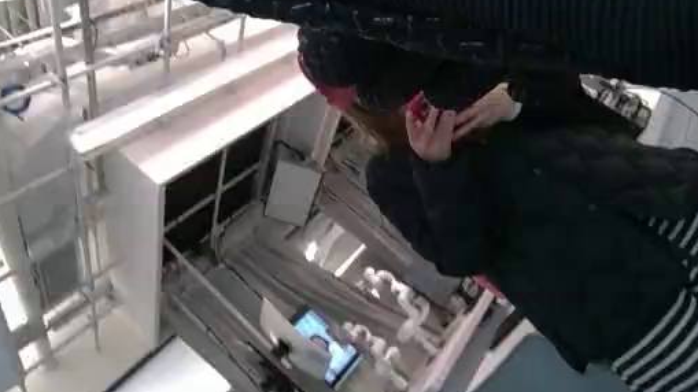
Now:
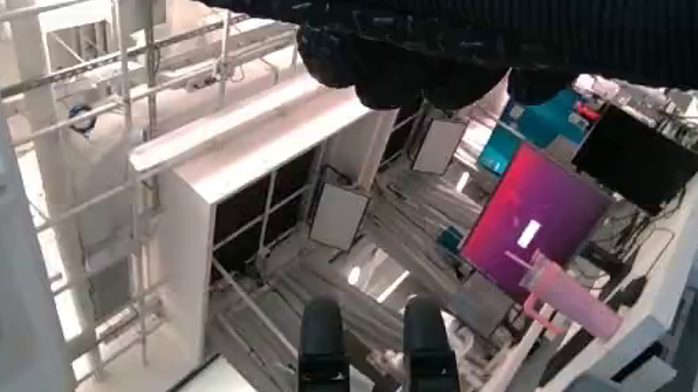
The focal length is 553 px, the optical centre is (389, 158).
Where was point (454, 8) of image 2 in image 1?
on the gripper
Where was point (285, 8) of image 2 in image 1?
on the gripper
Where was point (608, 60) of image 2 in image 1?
on the gripper
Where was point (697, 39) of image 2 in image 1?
on the gripper
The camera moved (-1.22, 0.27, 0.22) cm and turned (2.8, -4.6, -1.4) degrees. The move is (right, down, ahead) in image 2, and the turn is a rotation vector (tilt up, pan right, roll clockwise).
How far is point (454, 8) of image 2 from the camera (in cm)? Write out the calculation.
Match in image 1: it moves with the camera, so can't triangulate
Estimated depth ~ 6.2 cm
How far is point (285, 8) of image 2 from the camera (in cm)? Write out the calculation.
Match in image 1: it moves with the camera, so can't triangulate
Estimated depth ~ 7.6 cm
